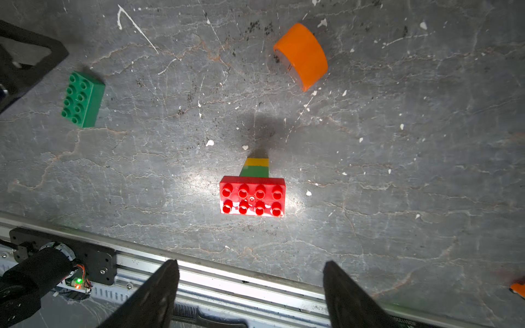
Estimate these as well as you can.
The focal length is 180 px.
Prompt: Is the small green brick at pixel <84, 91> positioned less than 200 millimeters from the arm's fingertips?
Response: no

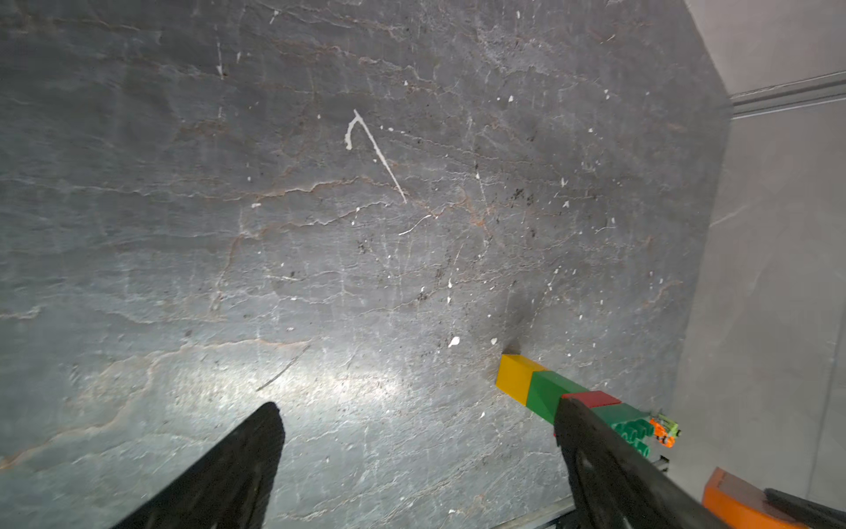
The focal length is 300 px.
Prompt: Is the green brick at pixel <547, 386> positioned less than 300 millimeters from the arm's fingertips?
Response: yes

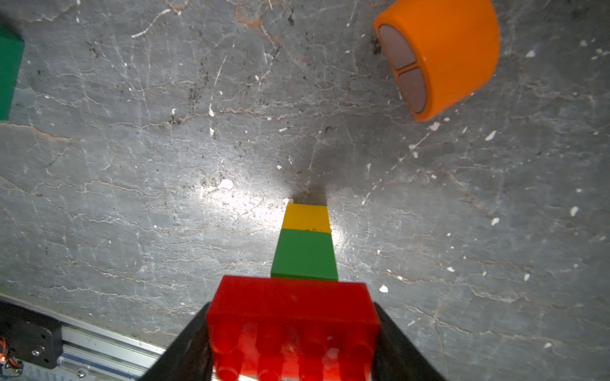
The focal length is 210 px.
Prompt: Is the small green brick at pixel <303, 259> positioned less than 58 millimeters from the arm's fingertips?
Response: yes

